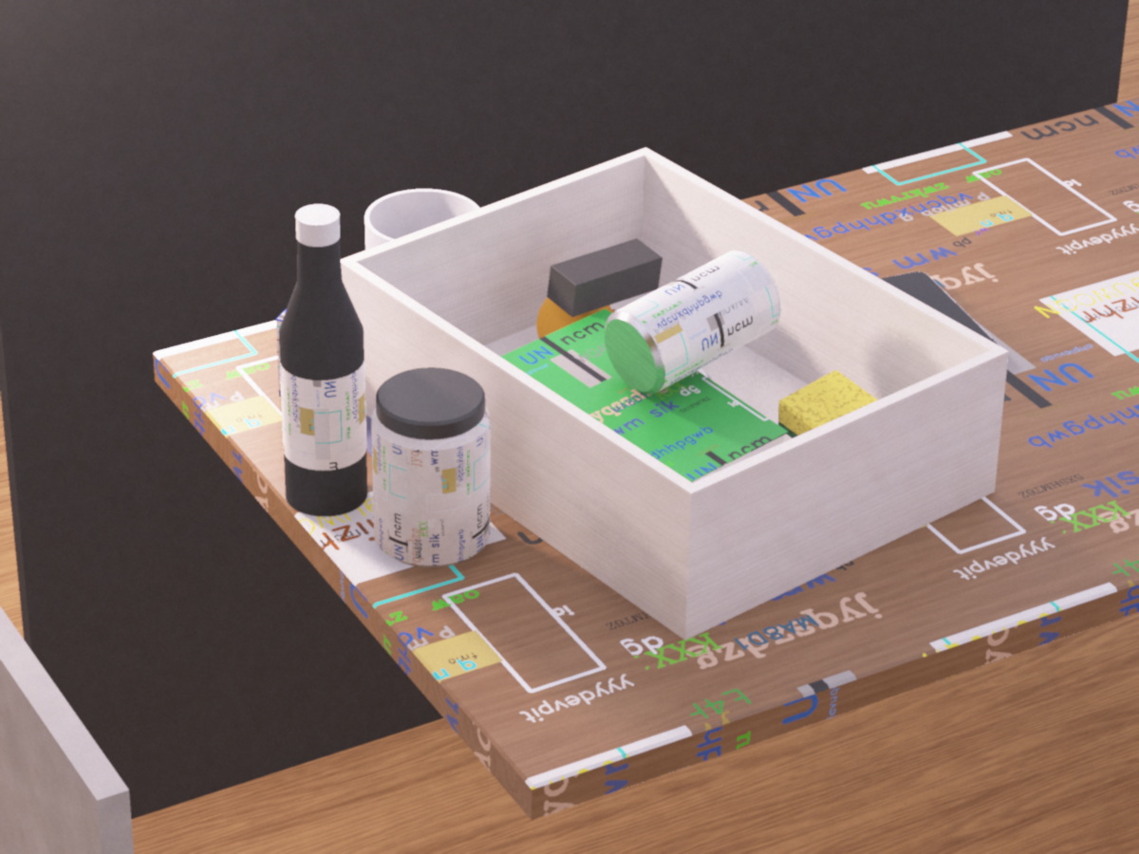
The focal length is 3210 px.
### What is the depth value of the can @ <692, 322> (m)? Tell me briefly.
Close to 2.32 meters.

### Range to the bottle @ <323, 377> (m)? Tell me briefly.
Roughly 2.25 meters from the viewpoint.

### At what distance from the camera does the jar @ <431, 467> appear (m)? Tell me briefly.
Somewhere near 2.21 meters.

### Estimate the true distance between the jar @ <431, 467> and the can @ <692, 322>. Measure in m. Answer in a sentence.
It's about 0.24 meters.

### farther from camera: the surface at <347, 250> than the surface at <733, 572>? True or false?
true

### Please tell me the depth of the block @ <604, 277> as seen from the camera. Measure in m. Answer in a sentence.
The camera is 2.43 meters from the block @ <604, 277>.

